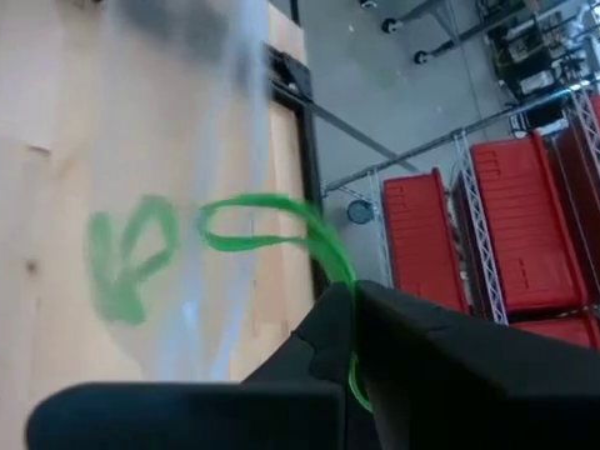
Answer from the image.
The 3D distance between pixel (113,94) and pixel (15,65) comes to 0.08 m.
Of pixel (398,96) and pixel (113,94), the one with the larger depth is pixel (398,96).
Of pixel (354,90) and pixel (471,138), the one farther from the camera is pixel (354,90).
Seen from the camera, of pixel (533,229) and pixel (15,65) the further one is pixel (533,229).
